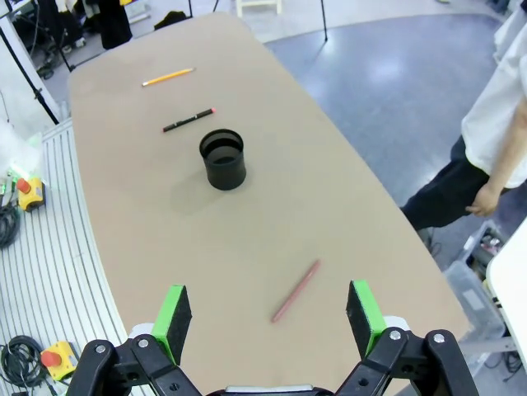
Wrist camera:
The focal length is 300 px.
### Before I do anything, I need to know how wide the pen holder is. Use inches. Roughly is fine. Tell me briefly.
About 3 inches across.

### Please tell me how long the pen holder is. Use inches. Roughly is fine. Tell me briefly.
Roughly 5 inches at its longest.

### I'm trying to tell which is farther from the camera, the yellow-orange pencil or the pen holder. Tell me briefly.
That would be the yellow-orange pencil.

